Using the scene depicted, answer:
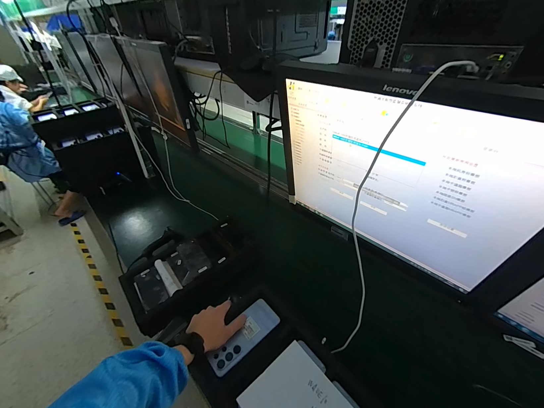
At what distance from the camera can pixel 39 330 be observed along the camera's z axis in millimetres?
1389

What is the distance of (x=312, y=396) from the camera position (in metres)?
0.416

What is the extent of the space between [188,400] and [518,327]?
130.4 cm

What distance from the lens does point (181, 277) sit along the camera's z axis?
0.815m

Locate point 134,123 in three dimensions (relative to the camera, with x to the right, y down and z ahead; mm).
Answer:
(-797, -465, 1332)

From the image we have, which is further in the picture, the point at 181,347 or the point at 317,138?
the point at 181,347

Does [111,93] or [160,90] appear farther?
[111,93]

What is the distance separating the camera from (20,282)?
1.665m

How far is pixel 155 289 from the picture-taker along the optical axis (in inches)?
30.84

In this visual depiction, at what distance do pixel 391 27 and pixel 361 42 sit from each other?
0.156 feet

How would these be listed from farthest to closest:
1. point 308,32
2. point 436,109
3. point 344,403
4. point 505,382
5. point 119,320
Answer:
point 119,320 > point 308,32 > point 505,382 > point 344,403 > point 436,109

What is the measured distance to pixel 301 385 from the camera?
42.8 centimetres

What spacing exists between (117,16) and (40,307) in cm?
180.5

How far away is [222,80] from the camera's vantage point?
57.1cm

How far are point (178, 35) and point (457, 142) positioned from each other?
0.901 meters

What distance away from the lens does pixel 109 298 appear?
5.217ft

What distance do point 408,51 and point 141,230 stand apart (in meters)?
1.217

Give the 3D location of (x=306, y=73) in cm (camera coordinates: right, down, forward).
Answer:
(4.6, -17.1, 30.2)

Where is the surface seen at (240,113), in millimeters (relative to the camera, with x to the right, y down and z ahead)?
(-330, -948, 2400)

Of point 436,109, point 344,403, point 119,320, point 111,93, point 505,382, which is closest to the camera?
point 436,109

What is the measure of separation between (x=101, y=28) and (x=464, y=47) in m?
1.441

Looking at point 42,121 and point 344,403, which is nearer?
point 344,403

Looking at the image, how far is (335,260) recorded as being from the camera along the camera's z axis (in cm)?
65.3
